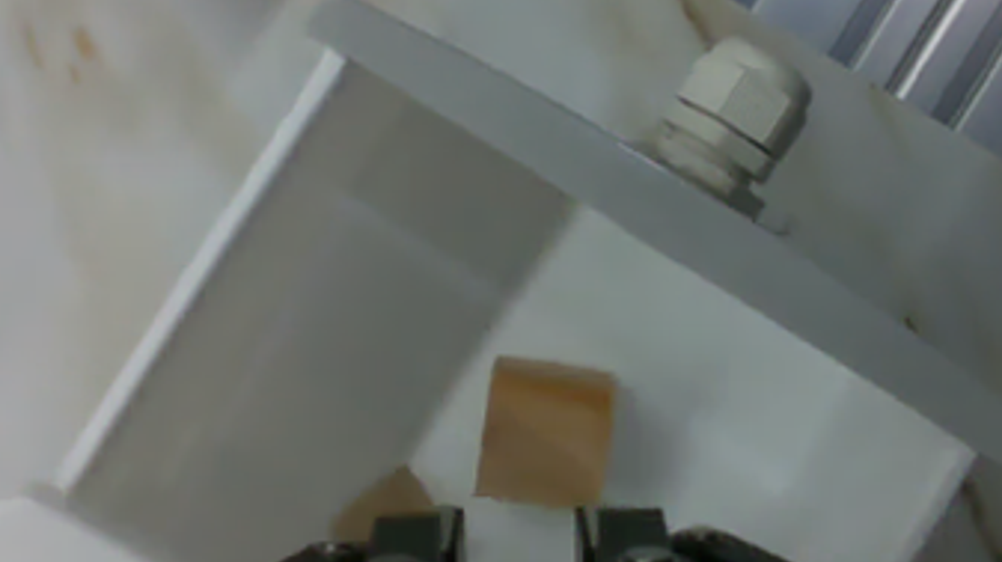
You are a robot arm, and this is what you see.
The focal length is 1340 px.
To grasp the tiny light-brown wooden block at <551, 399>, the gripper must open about 3.0 centimeters.
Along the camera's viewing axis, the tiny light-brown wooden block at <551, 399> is 31.9 centimeters out.
